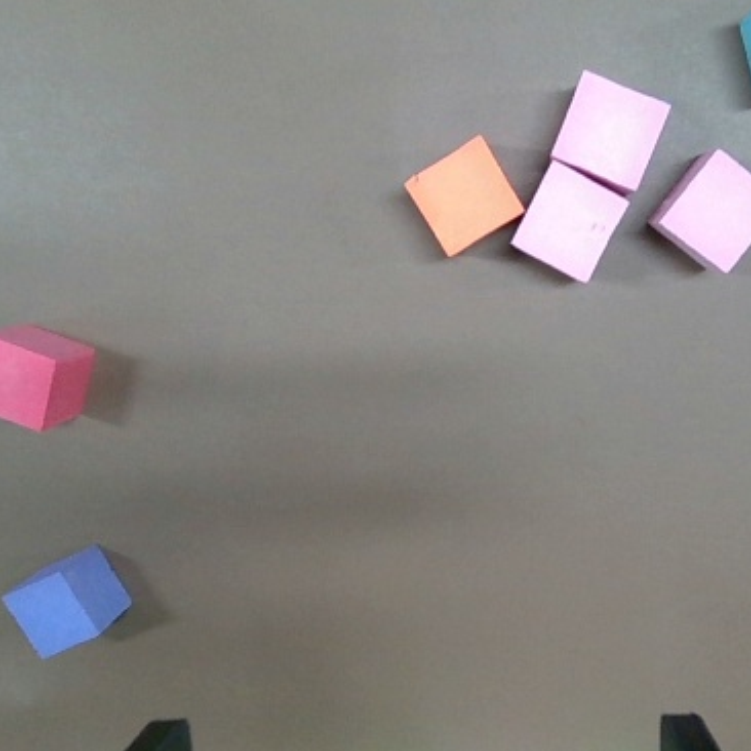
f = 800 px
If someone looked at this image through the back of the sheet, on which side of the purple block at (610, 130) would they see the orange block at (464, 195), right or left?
right

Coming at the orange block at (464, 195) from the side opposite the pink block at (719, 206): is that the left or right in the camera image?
left

